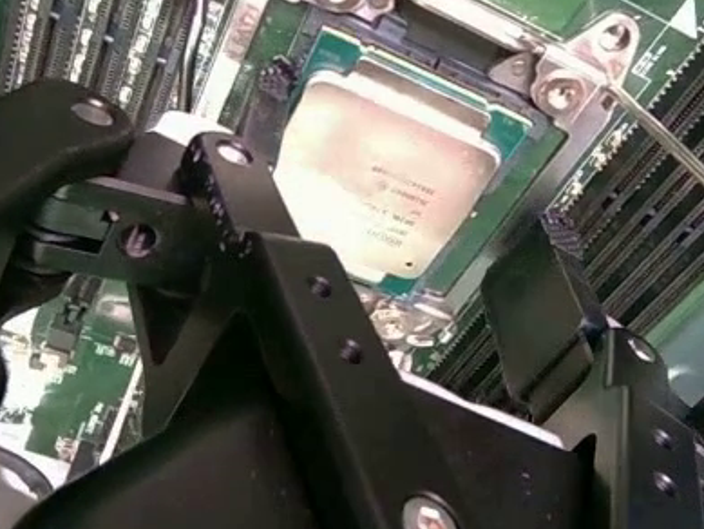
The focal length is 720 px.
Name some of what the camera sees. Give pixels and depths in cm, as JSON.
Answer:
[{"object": "cpu", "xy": [386, 174], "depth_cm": 14.4}]

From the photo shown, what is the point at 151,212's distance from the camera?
10.2cm

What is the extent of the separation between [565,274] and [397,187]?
3.8 cm

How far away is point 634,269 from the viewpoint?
166 mm

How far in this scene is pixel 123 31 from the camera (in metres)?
0.132

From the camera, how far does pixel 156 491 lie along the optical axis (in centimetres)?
6.3

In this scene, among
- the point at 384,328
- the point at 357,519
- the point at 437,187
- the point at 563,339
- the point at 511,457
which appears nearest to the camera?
the point at 357,519

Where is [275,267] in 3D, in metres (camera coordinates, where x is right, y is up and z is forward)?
(-0.009, 0.000, 0.086)

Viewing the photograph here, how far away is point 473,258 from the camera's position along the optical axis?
16.6 centimetres

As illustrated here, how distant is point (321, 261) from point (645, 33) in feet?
0.271

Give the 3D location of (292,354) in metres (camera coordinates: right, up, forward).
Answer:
(-0.006, -0.009, 0.077)

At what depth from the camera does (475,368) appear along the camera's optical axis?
18.9 centimetres

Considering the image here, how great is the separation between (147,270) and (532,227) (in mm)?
79

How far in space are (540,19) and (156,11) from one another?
7.1 cm

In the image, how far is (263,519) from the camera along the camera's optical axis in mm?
66

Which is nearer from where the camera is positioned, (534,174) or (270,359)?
(270,359)

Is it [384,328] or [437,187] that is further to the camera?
[384,328]

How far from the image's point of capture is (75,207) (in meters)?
0.097
